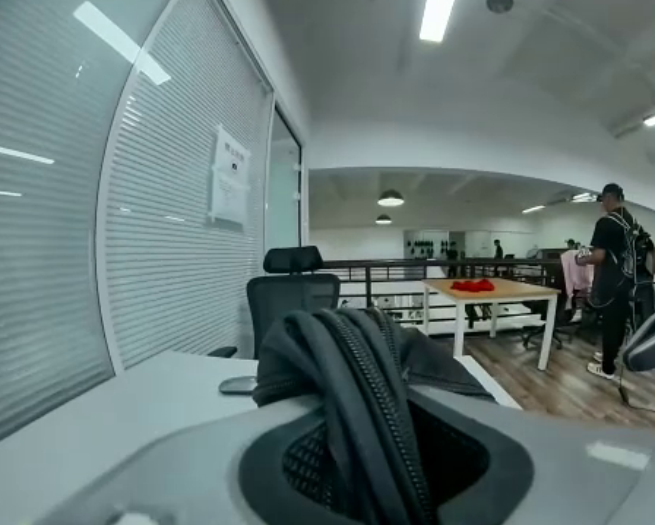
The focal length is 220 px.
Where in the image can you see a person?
(616, 277)

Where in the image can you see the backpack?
(351, 380)

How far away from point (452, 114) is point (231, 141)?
2653 millimetres

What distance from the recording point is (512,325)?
2.248 m

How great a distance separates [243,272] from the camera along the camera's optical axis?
131.9 centimetres

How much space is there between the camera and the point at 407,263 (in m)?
2.757

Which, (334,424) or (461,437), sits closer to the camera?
(461,437)

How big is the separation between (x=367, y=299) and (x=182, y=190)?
220.9 centimetres

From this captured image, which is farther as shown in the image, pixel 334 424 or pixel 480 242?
pixel 480 242

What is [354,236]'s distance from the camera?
4.330 metres

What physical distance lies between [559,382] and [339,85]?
3.997m

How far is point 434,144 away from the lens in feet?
7.701

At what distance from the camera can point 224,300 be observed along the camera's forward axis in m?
1.121

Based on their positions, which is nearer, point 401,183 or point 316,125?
point 316,125

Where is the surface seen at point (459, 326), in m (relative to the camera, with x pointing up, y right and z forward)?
(-0.472, 0.961, 1.386)

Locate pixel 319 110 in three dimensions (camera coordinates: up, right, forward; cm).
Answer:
(194.1, -16.7, 259.4)

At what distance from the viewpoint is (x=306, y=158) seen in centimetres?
260.5

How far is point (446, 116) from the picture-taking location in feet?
7.503

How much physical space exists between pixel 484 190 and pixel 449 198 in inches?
30.07
